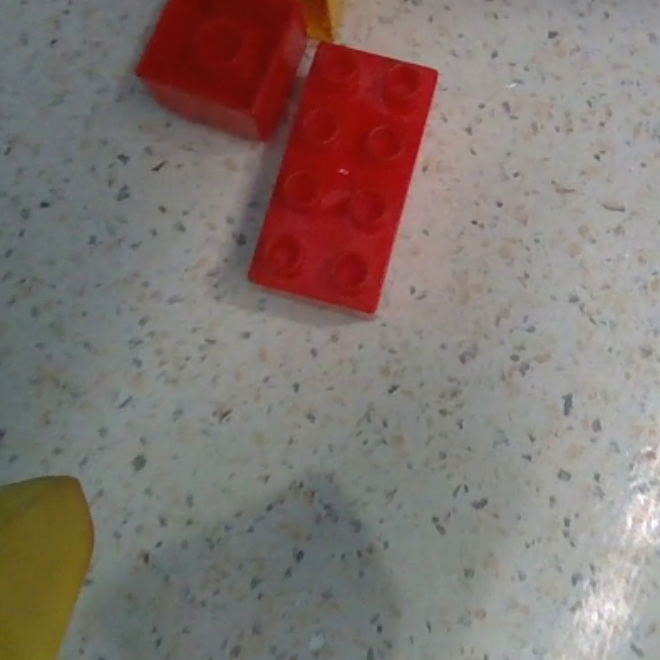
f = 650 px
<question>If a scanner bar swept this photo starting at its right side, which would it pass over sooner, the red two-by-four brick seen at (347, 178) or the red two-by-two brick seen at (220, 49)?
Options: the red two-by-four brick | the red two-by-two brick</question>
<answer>the red two-by-four brick</answer>
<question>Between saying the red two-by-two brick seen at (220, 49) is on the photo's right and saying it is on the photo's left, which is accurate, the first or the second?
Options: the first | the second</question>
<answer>the second</answer>
